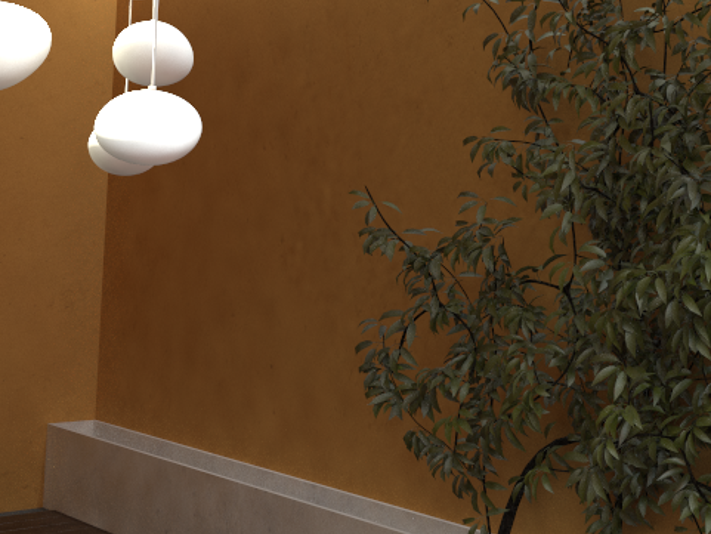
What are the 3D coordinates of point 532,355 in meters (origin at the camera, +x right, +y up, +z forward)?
(0.51, -0.25, 3.75)

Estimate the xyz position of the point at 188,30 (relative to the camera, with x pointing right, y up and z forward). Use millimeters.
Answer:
(-769, 1094, 6082)

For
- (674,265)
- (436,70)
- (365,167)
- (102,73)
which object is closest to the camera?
(674,265)

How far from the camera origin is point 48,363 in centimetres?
651

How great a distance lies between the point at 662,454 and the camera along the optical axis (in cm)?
370

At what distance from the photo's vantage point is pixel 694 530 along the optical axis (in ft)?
12.7

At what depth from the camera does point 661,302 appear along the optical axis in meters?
3.34

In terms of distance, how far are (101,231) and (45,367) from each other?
0.71 meters

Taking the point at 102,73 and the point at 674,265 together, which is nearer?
the point at 674,265

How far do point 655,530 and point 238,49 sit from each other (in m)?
2.88

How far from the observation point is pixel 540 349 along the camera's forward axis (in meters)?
3.73

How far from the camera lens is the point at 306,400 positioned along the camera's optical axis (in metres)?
5.34

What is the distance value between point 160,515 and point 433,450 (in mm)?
1963

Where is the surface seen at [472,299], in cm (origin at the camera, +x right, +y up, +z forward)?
(41, -11, 460)

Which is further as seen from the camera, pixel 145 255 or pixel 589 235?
pixel 145 255

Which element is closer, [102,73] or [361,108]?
[361,108]

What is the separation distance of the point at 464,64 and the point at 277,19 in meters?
1.20

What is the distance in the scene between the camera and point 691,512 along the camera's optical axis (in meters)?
3.43

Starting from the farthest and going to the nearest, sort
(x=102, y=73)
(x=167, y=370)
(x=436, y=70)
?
1. (x=102, y=73)
2. (x=167, y=370)
3. (x=436, y=70)

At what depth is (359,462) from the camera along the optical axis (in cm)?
508

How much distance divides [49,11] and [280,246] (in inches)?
73.0

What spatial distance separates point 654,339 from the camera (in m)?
3.82

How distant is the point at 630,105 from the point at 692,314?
65cm
